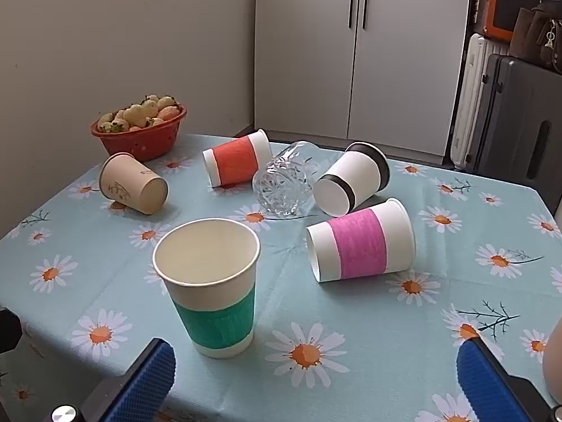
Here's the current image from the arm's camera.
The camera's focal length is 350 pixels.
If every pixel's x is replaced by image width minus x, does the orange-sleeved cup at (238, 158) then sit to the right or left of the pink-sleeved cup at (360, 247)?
right
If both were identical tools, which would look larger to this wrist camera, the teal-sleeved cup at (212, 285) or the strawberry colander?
the teal-sleeved cup
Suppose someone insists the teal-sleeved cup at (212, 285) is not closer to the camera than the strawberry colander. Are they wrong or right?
wrong
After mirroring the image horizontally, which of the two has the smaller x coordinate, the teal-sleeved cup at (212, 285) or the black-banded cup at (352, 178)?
the black-banded cup
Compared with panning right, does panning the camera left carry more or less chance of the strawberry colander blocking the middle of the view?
more
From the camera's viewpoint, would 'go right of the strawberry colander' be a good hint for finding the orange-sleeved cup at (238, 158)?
yes
